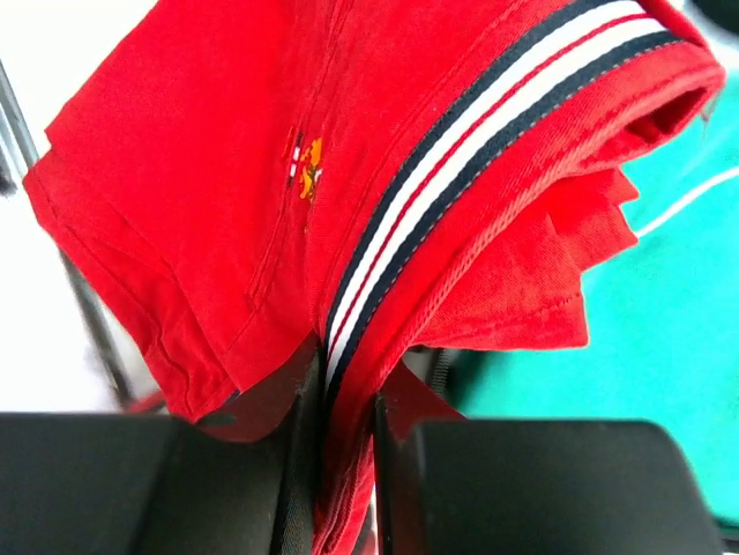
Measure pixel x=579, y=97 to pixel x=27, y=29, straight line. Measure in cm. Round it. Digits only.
34
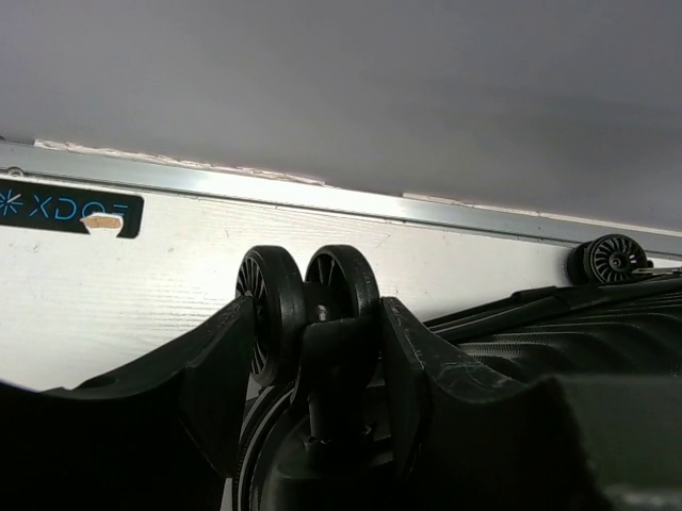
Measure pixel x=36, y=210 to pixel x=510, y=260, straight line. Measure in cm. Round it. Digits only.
39
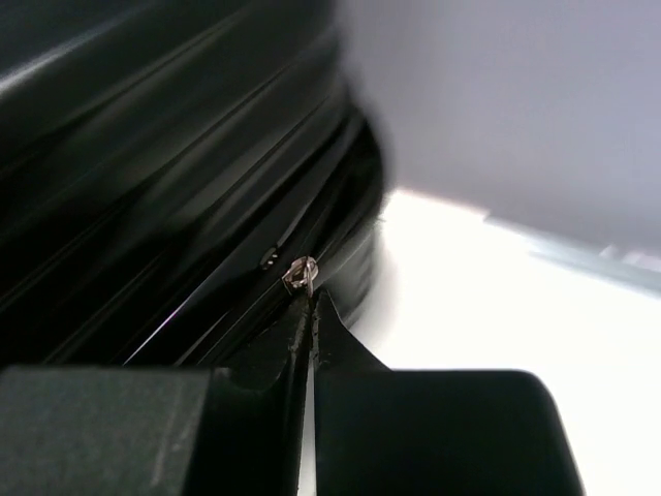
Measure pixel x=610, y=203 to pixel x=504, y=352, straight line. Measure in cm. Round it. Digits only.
12
